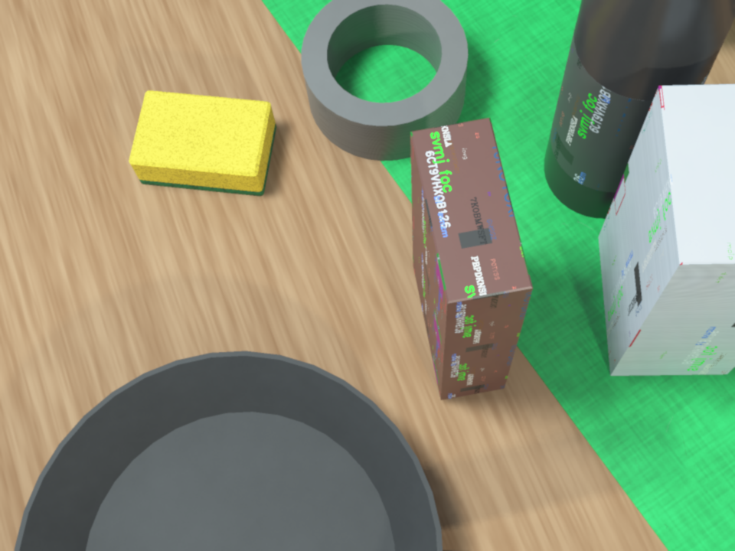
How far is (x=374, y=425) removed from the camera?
23.86 inches

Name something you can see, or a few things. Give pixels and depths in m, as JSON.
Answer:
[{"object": "box", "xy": [674, 239], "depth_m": 0.480}, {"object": "sponge", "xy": [204, 143], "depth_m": 0.684}]

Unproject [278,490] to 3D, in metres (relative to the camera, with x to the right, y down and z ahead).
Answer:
(-0.054, 0.130, 0.627)

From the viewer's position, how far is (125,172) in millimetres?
716

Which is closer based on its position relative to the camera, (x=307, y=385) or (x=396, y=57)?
(x=307, y=385)

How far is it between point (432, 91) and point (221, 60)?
0.169m

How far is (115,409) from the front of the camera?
616 millimetres

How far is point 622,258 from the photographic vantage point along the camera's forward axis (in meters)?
0.601

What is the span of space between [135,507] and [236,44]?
13.15 inches

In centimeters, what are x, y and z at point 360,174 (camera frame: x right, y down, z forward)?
(-0.5, -6.9, 70.7)

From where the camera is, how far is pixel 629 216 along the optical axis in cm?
58.0

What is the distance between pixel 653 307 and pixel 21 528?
0.368 metres

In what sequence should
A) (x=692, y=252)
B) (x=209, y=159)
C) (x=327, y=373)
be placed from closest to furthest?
(x=692, y=252), (x=327, y=373), (x=209, y=159)

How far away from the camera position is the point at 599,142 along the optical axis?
0.597 m

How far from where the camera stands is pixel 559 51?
73.3 centimetres

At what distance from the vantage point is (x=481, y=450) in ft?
2.081

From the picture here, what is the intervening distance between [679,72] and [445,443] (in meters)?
0.259

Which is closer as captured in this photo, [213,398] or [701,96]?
[701,96]
